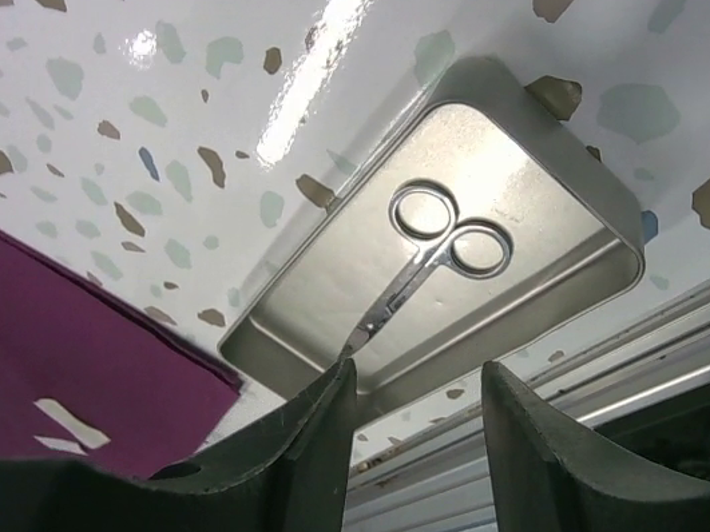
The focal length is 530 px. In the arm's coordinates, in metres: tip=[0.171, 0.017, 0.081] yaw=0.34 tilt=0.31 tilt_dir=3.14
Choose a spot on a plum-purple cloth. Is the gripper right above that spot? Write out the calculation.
Plum-purple cloth: at (62, 341)
Where the gripper would land: (476, 220)
Gap right in the picture ≈ -0.289 m
Gap up in the picture ≈ -0.160 m
Picture right, in the arm's axes = (cos(yaw), sin(yaw)) = (cos(0.34), sin(0.34)) = (0.943, 0.333)
Picture up, in the arm's axes = (-sin(yaw), cos(yaw)) = (-0.333, 0.943)
Move = gap right × picture right + gap up × picture up = -0.289 × (0.943, 0.333) + (-0.160) × (-0.333, 0.943) = (-0.219, -0.247) m
New position = tip + move = (0.171, 0.017) + (-0.219, -0.247) = (-0.048, -0.230) m
Length of the move = √((-0.219)² + (-0.247)²) = 0.330 m
Lined up (within 0.02 m)? 0.330 ≥ 0.02, so no
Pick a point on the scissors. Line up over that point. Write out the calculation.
Scissors: at (436, 246)
Where the gripper would land: (476, 220)
Gap right in the picture ≈ -0.015 m
Gap up in the picture ≈ -0.017 m
Picture right, in the arm's axes = (cos(yaw), sin(yaw)) = (cos(0.34), sin(0.34)) = (0.943, 0.333)
Picture up, in the arm's axes = (-sin(yaw), cos(yaw)) = (-0.333, 0.943)
Move = gap right × picture right + gap up × picture up = -0.015 × (0.943, 0.333) + (-0.017) × (-0.333, 0.943) = (-0.008, -0.021) m
New position = tip + move = (0.171, 0.017) + (-0.008, -0.021) = (0.163, -0.004) m
Length of the move = √((-0.008)² + (-0.021)²) = 0.022 m
Lined up before the move (within 0.02 m)? 0.022 ≥ 0.02, so no
